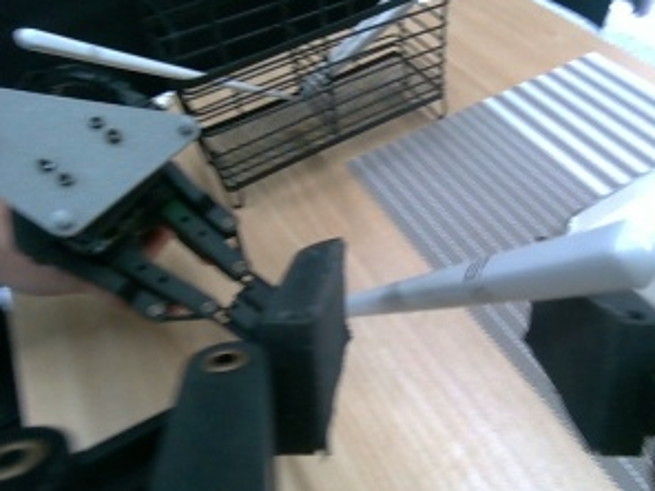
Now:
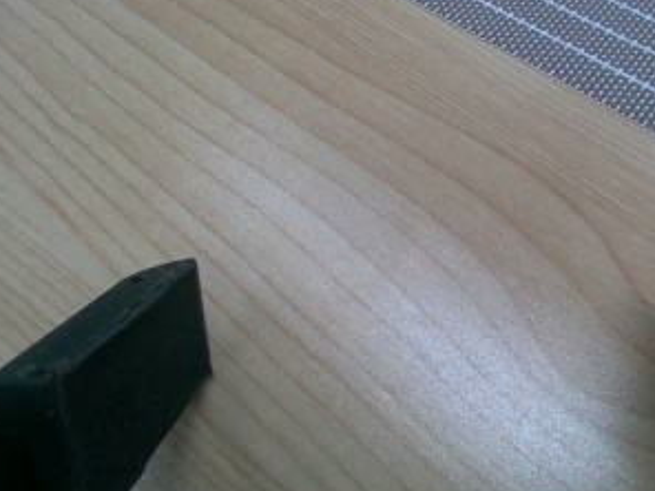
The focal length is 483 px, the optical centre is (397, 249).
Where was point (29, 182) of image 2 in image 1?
out of view
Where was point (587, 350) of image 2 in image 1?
out of view
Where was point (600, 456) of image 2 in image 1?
out of view
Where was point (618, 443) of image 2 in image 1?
out of view
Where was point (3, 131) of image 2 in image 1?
out of view
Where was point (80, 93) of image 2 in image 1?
out of view
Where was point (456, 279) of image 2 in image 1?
out of view
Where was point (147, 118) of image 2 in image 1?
out of view
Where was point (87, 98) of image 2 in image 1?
out of view
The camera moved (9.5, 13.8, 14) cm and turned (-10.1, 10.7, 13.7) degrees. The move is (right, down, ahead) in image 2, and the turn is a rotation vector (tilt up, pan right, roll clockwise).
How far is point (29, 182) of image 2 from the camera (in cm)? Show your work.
Match in image 1: out of view, so can't triangulate
Depth ~ 11.5 cm
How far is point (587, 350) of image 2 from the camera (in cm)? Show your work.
Match in image 1: out of view, so can't triangulate
Depth ~ 9.7 cm
